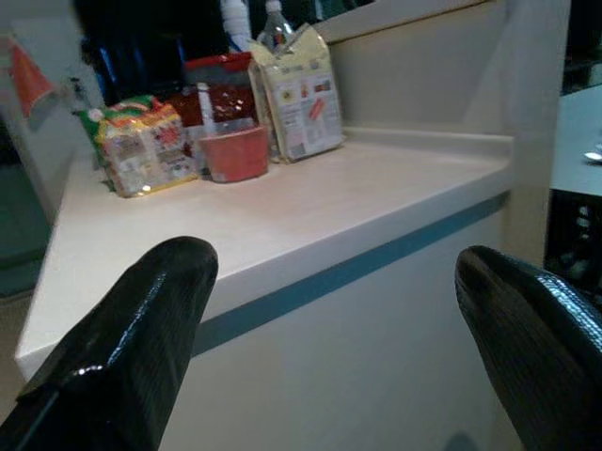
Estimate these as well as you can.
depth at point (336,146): 75 centimeters
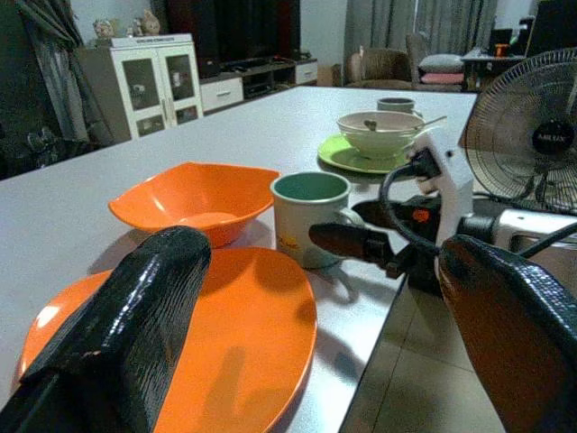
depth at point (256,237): 42 centimeters
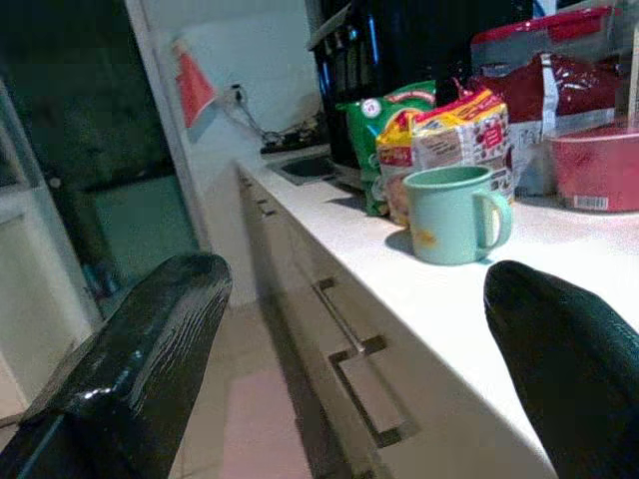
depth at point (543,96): 47 centimeters
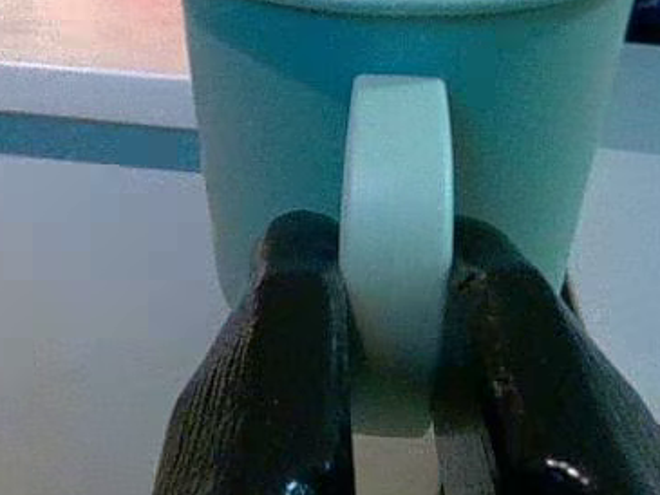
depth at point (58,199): 53 centimeters
